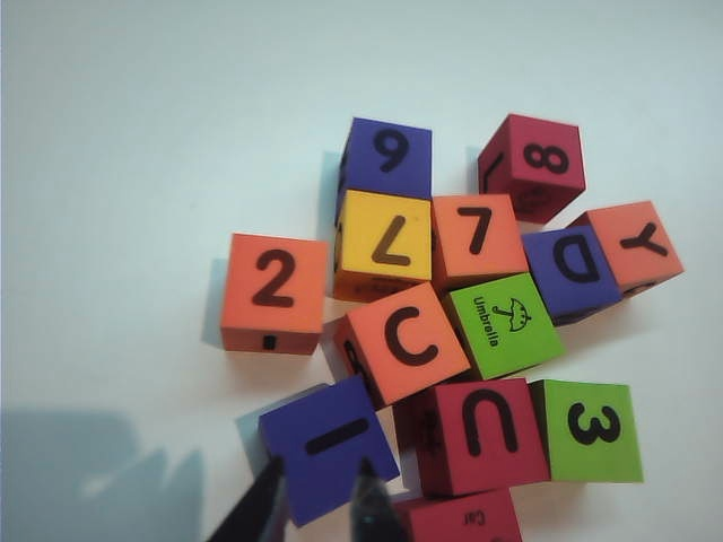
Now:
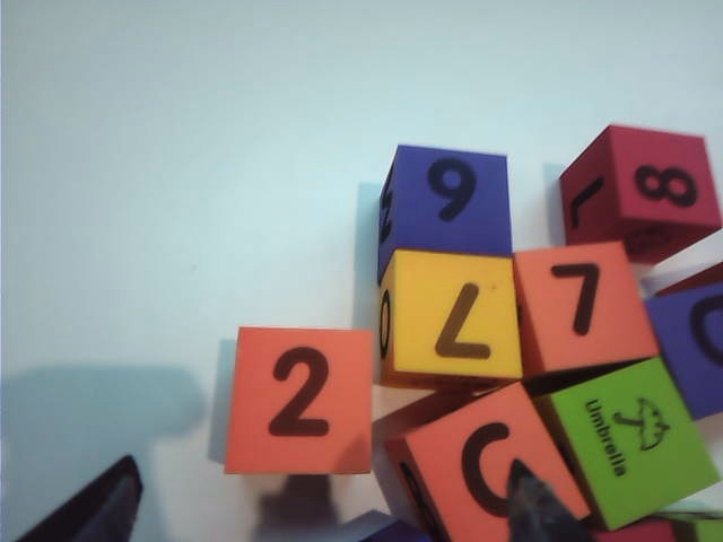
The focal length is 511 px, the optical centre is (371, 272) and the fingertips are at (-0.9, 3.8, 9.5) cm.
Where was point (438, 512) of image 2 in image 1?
[367, 362]
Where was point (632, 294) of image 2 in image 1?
[513, 230]
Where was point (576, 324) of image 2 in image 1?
[472, 247]
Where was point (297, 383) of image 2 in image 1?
[272, 272]
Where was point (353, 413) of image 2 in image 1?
[311, 295]
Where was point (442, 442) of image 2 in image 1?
[372, 316]
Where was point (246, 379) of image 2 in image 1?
[236, 267]
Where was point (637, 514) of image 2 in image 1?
[504, 371]
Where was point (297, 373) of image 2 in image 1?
[273, 266]
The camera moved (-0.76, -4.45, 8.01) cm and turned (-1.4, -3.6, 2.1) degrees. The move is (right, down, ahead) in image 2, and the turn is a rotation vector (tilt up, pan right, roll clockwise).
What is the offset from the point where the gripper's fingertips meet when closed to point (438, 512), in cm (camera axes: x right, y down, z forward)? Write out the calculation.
Same point in image 1: (367, 362)
Lens distortion: small
Corrected for the turn = (367, 362) rotated by (1.4, 3.6, -2.1) degrees = (402, 349)
Parallax in y = 349 - 512 = -163 px
Pixels from centre = 349 - 272 = 77 px
Depth = (focal length * move down - pixels from centre * move ahead) / parallax = (511 * (-4.45) - 77 * 8.01) / (-163) = (-2273.95 - 616.77) / (-163) = -2890.72 / (-163) = 17.7 cm
Right of the camera = (x - centre x) * depth / focal length = (438 - 371) * 17.7 / 511 = 2.3 cm
Down from the camera = (y - centre y) * depth / focal length = (512 - 272) * 17.7 / 511 = 8.3 cm
Offset = (right, down, depth) - fingertips = (2.3, 8.3, 17.7) - (-0.9, 3.8, 9.5) = (3.2, 4.5, 8.2) cm
Is that point where the fingertips would close? no
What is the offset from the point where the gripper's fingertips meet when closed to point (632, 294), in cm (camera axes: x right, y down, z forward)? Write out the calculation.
Same point in image 1: (513, 230)
Lens distortion: small
Corrected for the turn = (513, 230) rotated by (1.4, 3.6, -2.1) degrees = (547, 211)
Parallax in x = 547 - 632 = -85 px
Pixels from centre = 547 - 371 = 176 px
Depth = (focal length * move right - pixels from centre * move ahead) / parallax = (511 * (-0.76) - 176 * 8.01) / (-85) = (-388.36 - 1409.76) / (-85) = -1798.12 / (-85) = 21.2 cm
Right of the camera = (x - centre x) * depth / focal length = (632 - 371) * 21.2 / 511 = 10.8 cm
Down from the camera = (y - centre y) * depth / focal length = (294 - 272) * 21.2 / 511 = 0.9 cm
Offset = (right, down, depth) - fingertips = (10.8, 0.9, 21.2) - (-0.9, 3.8, 9.5) = (11.7, -2.9, 11.7) cm
Is that point where the fingertips would close? no
